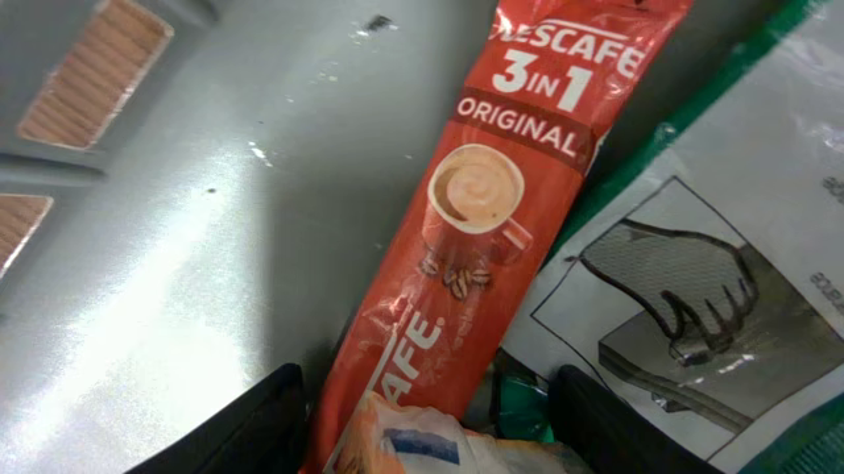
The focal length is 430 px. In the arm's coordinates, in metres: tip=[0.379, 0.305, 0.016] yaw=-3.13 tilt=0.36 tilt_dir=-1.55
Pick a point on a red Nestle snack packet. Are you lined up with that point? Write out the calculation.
Red Nestle snack packet: pixel (570, 52)
Going straight down, the gripper lands at: (420, 389)
Error right in the image ≈ 0.027 m
Error up in the image ≈ 0.069 m
Image right, in the arm's axes = (cos(yaw), sin(yaw)) = (cos(-3.13), sin(-3.13)) = (-1.000, -0.012)
Image up, in the arm's axes = (-sin(yaw), cos(yaw)) = (0.012, -1.000)
Move = error right × image right + error up × image up = 0.027 × (-1.000, -0.012) + 0.069 × (0.012, -1.000) = (-0.026, -0.069) m
Target = tip + move = (0.379, 0.305) + (-0.026, -0.069) = (0.353, 0.236) m
Distance to move = √((-0.026)² + (-0.069)²) = 0.074 m
Lined up (within 0.02 m)? 0.074 ≥ 0.02, so no
